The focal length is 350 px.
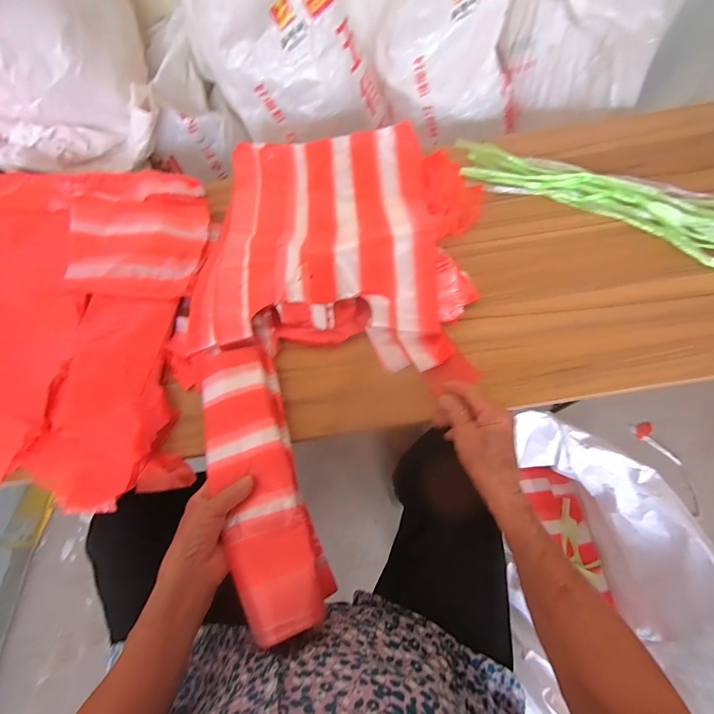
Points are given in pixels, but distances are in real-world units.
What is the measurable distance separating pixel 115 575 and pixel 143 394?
0.725ft

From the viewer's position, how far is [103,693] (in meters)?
0.288

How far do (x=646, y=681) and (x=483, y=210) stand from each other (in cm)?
55.9

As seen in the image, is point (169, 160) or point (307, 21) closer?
point (307, 21)

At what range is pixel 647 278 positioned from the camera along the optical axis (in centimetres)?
49.3

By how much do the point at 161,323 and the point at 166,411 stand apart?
12.8cm

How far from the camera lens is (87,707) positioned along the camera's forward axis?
0.935 feet

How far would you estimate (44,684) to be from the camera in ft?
2.279

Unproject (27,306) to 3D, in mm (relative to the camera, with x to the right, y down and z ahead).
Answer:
(-469, -72, 491)

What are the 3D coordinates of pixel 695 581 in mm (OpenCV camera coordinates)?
(432, 286, 440)

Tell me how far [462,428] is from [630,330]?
30.7 centimetres

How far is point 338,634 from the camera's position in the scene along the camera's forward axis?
1.122ft

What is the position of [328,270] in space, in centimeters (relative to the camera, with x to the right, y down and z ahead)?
(-3.7, -11.2, 44.9)

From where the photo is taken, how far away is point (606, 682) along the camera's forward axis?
260 millimetres

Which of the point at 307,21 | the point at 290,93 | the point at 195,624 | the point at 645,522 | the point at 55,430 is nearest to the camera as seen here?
the point at 195,624

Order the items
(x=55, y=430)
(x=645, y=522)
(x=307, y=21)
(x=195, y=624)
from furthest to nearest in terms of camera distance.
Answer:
1. (x=307, y=21)
2. (x=645, y=522)
3. (x=55, y=430)
4. (x=195, y=624)

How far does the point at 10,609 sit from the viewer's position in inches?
29.02

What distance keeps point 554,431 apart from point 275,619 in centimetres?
44.0

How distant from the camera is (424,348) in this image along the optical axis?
0.451m

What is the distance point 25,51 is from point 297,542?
776 mm

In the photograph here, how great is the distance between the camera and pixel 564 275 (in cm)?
50.8

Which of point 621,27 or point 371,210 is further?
point 621,27
